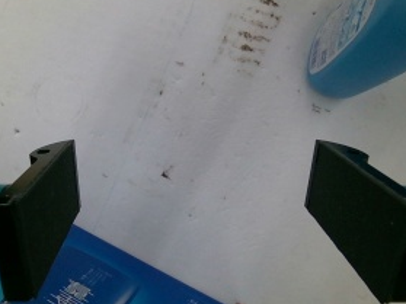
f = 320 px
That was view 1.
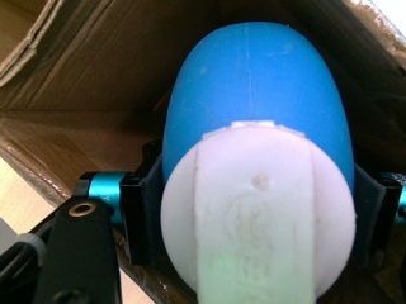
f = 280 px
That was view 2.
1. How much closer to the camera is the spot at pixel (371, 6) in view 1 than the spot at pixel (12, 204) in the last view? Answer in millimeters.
145
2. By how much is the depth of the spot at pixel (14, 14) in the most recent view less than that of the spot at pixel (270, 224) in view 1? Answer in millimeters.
113
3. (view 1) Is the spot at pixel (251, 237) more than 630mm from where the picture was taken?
No
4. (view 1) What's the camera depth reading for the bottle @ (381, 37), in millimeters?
175
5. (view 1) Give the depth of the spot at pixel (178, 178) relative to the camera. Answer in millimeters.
289
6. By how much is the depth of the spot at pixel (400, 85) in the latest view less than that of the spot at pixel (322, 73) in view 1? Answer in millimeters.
180
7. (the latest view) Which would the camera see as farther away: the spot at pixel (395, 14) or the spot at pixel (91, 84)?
spot at pixel (395, 14)
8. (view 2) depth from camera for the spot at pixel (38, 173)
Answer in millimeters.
85
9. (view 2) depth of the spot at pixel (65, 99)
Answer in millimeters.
117
